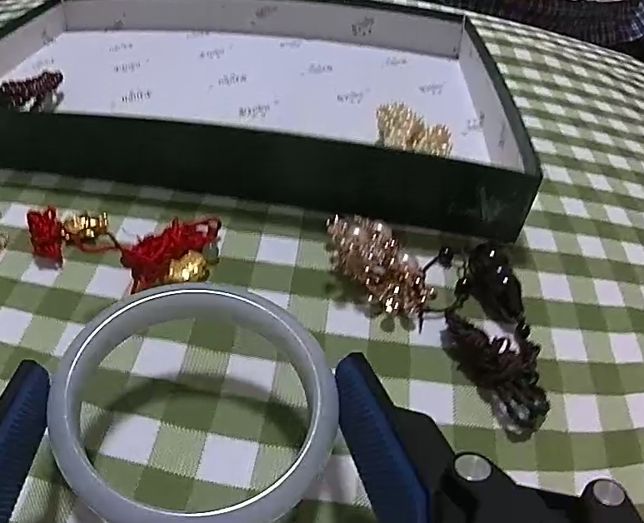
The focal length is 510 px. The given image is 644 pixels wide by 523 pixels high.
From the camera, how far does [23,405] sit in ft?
0.28

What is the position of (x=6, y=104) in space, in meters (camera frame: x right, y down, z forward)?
(-0.180, -0.093, 0.246)

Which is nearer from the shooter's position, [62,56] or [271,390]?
[271,390]

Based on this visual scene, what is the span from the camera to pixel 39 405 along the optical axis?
0.10 meters

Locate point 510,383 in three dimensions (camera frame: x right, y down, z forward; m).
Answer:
(0.062, 0.038, 0.154)

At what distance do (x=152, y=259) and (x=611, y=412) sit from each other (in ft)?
0.56

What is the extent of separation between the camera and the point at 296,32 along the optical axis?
0.35m

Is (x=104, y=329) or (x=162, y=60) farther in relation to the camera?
(x=162, y=60)

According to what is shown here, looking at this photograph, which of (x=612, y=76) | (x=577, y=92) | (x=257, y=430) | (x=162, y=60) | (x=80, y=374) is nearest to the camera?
(x=80, y=374)

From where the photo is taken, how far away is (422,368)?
16.2 cm

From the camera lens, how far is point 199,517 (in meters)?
0.09

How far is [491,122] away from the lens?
263 millimetres

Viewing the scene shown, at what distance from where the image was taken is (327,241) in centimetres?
20.1

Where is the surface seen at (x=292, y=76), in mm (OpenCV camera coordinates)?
(-15, -116, 307)

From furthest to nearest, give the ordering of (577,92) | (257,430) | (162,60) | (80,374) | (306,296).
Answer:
(577,92), (162,60), (306,296), (257,430), (80,374)

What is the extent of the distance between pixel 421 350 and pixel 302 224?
0.07 m

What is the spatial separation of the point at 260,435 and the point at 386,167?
107mm

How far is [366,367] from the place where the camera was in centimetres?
11.3

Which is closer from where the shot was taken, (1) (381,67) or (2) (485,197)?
(2) (485,197)

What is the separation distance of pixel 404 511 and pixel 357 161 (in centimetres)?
13.9

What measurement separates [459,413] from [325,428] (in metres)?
0.06

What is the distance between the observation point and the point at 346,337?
16.9cm

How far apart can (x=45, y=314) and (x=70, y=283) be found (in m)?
0.02
